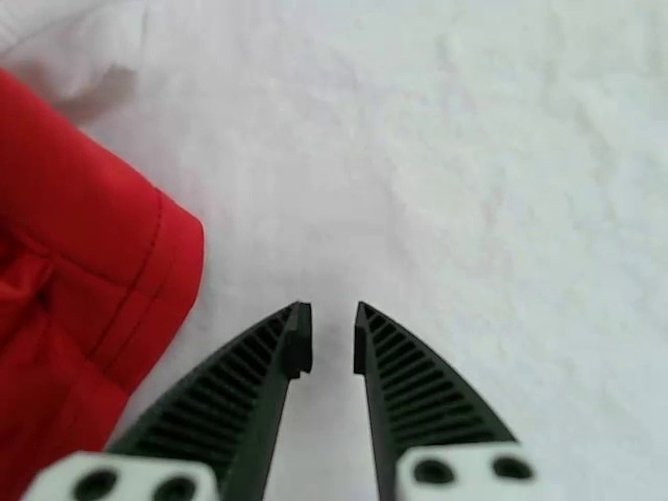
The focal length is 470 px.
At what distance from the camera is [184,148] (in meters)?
0.142

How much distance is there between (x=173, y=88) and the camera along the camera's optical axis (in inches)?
5.60

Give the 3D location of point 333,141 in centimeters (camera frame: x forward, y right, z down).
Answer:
(13.6, 0.0, -3.2)

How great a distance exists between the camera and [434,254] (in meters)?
0.132

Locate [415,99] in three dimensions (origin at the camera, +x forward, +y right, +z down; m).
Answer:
(0.133, 0.023, -0.043)

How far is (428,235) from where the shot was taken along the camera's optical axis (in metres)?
0.132

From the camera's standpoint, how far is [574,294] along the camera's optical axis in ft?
0.415

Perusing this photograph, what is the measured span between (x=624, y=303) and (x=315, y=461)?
95 millimetres

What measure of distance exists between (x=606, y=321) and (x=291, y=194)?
3.63 inches

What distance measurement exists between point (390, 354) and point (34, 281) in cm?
9.0

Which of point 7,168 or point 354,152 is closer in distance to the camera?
point 7,168

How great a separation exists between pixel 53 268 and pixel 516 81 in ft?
0.431

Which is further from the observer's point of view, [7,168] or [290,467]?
[290,467]

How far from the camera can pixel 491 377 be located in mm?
129

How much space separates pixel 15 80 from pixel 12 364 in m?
0.070

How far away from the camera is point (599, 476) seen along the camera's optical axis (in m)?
0.124

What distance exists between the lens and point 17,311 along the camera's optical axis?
0.386 ft

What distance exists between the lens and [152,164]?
143 mm

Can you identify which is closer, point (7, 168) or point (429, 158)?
point (7, 168)

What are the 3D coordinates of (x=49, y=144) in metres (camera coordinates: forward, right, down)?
(0.107, -0.064, -0.024)
